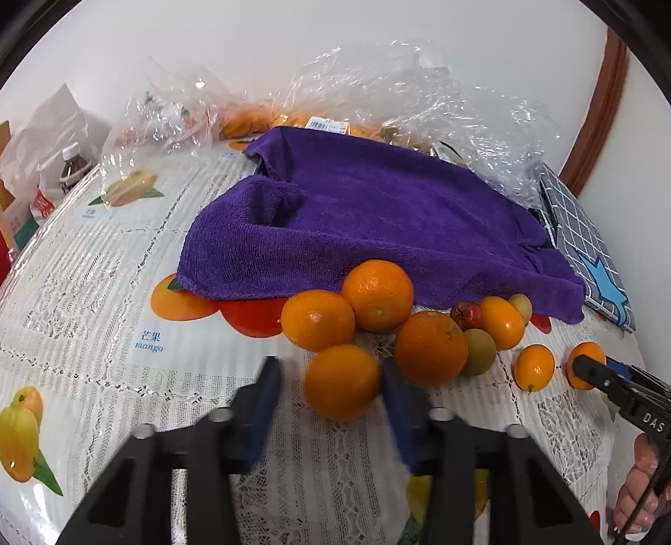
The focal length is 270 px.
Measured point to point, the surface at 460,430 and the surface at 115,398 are 149mm apart.
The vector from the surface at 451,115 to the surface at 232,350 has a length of 423mm.
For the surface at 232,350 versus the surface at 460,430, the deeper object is the surface at 232,350.
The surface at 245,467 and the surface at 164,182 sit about 264mm from each other.
